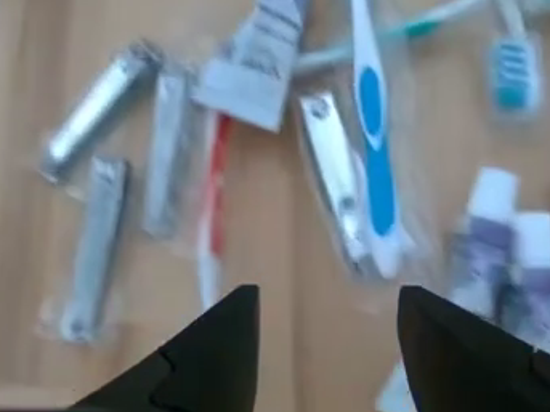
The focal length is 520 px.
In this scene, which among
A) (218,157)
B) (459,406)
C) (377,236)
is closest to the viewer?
(459,406)

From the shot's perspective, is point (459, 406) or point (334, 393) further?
point (334, 393)

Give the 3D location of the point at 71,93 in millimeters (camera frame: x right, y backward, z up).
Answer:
(-100, -258, 55)

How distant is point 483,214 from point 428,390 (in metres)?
0.116

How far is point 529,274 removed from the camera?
18.3cm

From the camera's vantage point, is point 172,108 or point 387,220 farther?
point 172,108

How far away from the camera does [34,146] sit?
0.254m

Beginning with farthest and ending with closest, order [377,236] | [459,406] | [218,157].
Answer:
1. [218,157]
2. [377,236]
3. [459,406]

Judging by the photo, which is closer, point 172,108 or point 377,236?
point 377,236

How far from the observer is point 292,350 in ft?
0.693

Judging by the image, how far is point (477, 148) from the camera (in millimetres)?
220

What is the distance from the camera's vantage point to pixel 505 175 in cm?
19.3

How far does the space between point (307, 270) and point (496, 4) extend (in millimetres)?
142

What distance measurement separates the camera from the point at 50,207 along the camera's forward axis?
24.4 cm

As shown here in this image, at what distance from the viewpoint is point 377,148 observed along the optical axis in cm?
21.1

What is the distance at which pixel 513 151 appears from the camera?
0.713 feet

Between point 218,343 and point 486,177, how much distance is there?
0.151 meters

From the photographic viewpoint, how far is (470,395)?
0.236ft

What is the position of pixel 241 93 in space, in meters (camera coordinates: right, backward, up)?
(-0.014, -0.219, 0.047)

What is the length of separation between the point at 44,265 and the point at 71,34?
0.387ft

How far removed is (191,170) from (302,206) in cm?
5.3

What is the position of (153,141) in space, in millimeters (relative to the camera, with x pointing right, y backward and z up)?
(-55, -236, 29)

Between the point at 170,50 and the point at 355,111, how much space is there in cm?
9.7
